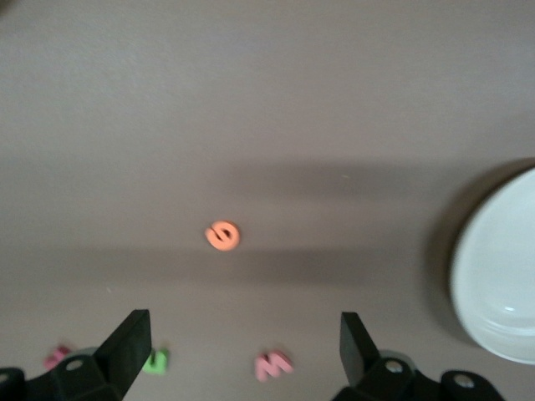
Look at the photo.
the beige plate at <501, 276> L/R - Right
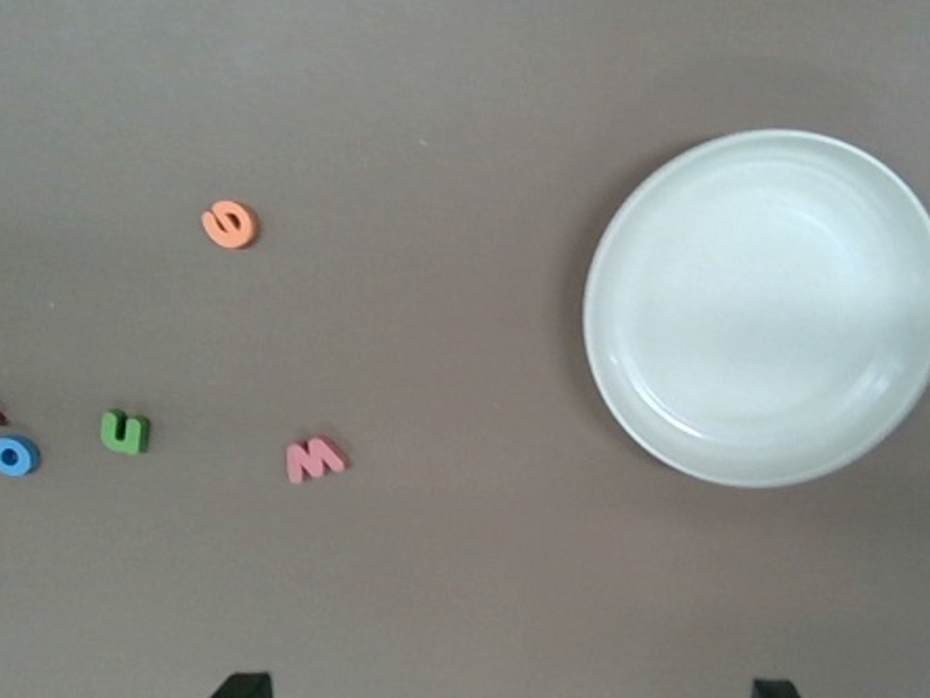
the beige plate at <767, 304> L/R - Right
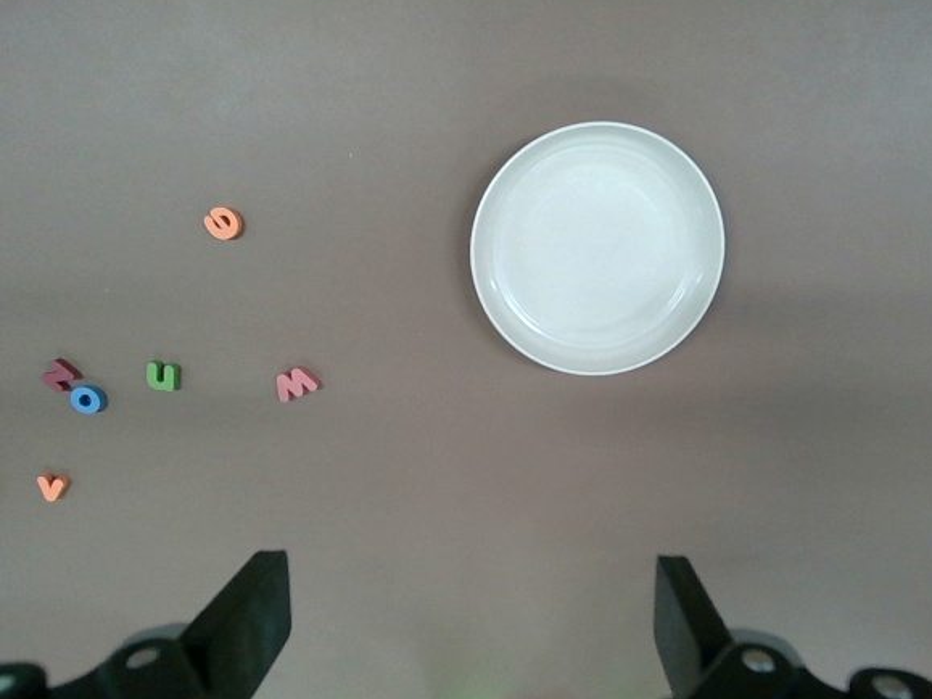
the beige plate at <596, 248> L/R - Right
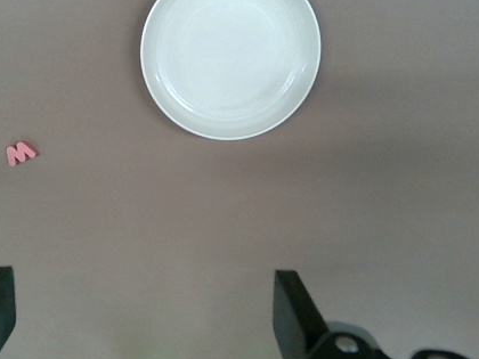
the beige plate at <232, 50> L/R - Right
